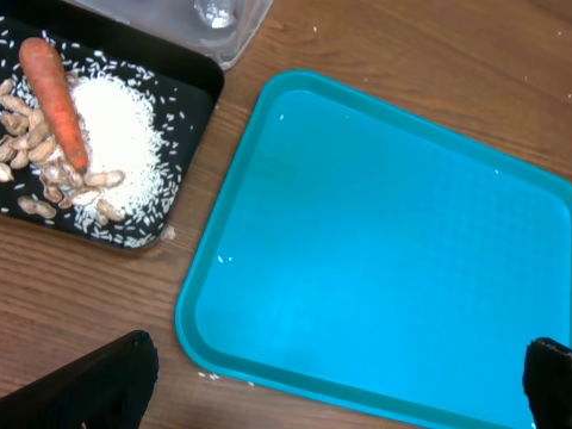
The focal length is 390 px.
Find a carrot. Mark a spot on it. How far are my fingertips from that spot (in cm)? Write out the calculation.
Where the fingertips would meet: at (338, 352), depth ≈ 9.5 cm
Carrot: at (51, 101), depth ≈ 30.9 cm
Forward = object depth − fingertip depth = 30.9 − 9.5 = 21.4 cm
Right of the fingertips ≈ -23.3 cm
Down from the fingertips ≈ -12.6 cm
Straight-line distance = √(forward² + right² + down²) = √(21.4² + (-23.3)² + (-12.6)²) = 34.1 cm
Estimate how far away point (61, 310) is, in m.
0.292
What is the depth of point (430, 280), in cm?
39.2
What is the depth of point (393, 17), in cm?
48.9
